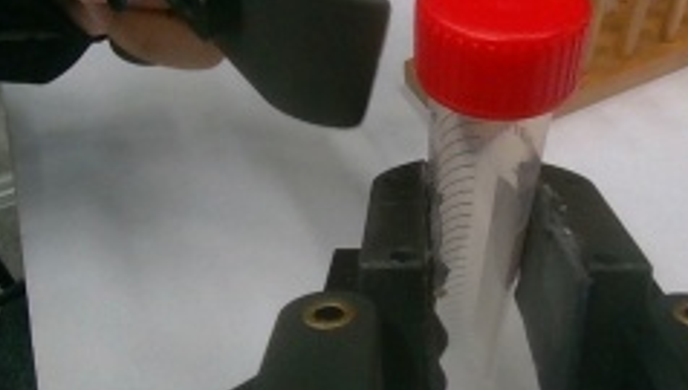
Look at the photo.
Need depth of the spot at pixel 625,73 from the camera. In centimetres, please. It's about 31.2 centimetres away.
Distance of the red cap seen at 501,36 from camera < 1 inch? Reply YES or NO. NO
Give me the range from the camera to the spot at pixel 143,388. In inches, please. Maybe 9.4 inches.
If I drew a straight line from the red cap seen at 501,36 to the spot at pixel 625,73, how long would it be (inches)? roughly 11.6 inches
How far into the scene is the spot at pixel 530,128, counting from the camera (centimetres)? Around 6.4 centimetres.
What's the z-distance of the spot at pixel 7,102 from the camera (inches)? 14.7 inches or so.
